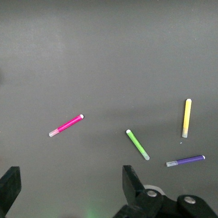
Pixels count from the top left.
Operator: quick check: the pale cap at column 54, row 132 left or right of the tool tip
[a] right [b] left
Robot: [b]
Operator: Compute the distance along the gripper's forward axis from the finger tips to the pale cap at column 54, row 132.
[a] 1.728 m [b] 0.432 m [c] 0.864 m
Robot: [b]
